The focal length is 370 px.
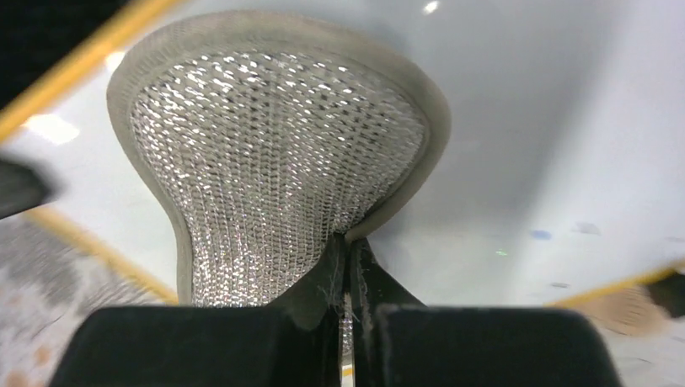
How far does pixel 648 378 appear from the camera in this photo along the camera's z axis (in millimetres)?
192

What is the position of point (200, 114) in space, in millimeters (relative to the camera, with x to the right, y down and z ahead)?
(-43, -24, 112)

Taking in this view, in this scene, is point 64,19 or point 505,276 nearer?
point 505,276

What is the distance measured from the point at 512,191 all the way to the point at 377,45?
8.6 centimetres

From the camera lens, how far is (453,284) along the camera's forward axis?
18.9cm

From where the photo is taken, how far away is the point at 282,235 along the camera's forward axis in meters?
0.141

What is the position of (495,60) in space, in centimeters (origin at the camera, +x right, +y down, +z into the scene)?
(4.7, -4.0, 11.0)

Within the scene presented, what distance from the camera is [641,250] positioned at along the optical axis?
0.563 ft

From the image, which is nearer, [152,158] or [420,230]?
[152,158]

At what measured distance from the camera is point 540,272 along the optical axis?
18.1 centimetres

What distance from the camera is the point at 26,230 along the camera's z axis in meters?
0.382

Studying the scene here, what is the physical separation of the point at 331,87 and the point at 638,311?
21.2 cm

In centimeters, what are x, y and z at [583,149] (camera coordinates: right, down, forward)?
(9.0, -1.6, 13.3)

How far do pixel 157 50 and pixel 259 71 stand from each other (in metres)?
0.028

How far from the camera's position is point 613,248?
170 millimetres

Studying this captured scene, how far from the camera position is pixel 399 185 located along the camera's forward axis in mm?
127

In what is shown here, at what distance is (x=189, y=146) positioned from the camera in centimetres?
11.8

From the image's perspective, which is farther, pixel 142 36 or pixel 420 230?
pixel 420 230

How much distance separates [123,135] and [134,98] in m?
0.014

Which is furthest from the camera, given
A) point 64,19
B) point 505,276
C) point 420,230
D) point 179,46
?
point 64,19

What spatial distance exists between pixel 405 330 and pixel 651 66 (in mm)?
135

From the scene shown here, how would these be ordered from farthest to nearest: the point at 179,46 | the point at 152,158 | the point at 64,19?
the point at 64,19
the point at 152,158
the point at 179,46

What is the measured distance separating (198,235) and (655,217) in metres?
0.196
